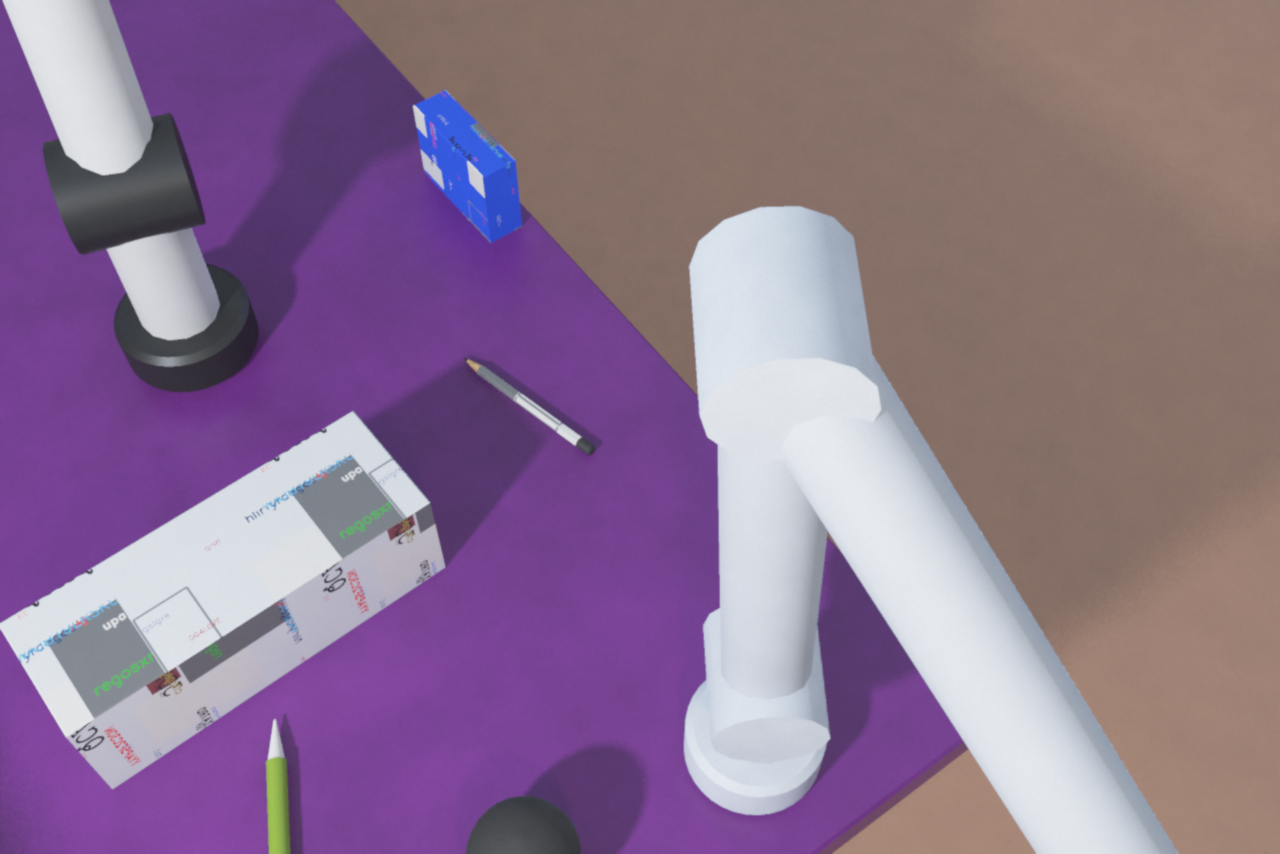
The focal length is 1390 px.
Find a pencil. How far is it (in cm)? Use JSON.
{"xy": [533, 408], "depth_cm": 86.3}
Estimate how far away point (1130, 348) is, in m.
1.970
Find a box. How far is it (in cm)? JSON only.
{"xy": [468, 166], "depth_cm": 90.6}
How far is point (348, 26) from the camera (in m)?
1.074
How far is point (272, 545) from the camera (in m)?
0.731
